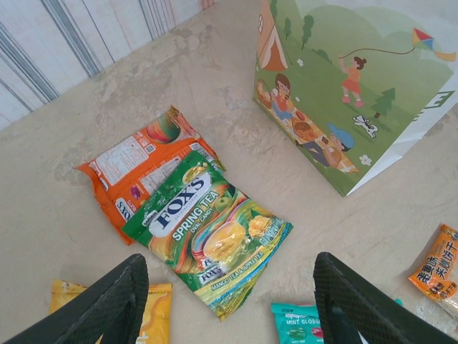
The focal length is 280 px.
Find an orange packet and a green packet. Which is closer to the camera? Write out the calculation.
Orange packet: at (127, 172), depth ≈ 36.7 cm
Green packet: at (218, 240), depth ≈ 31.4 cm
Comparison: 31.4 < 36.7
Answer: green packet
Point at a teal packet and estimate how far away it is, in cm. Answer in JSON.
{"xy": [298, 322], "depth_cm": 28.5}
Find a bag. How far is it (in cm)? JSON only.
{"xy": [351, 72], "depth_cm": 24.3}
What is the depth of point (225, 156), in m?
0.403
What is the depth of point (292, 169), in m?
0.387
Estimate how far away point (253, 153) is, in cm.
40.3
